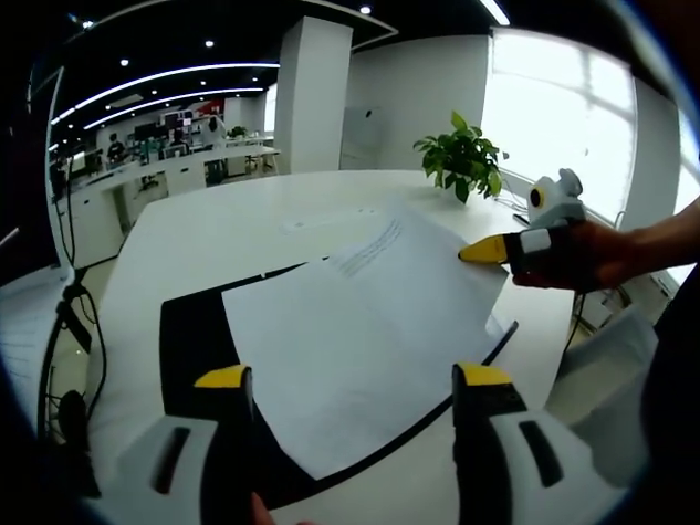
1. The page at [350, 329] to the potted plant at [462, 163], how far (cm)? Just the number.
79.9
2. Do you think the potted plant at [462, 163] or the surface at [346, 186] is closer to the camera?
potted plant at [462, 163]
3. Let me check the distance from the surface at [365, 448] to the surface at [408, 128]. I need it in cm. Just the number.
315.9
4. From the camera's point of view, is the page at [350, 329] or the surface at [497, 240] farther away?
page at [350, 329]
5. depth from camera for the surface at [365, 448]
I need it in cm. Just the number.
16.2
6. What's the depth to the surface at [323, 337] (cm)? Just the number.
27.3
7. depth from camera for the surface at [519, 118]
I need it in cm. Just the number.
155.6
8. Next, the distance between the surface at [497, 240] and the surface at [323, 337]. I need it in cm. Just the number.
22.3
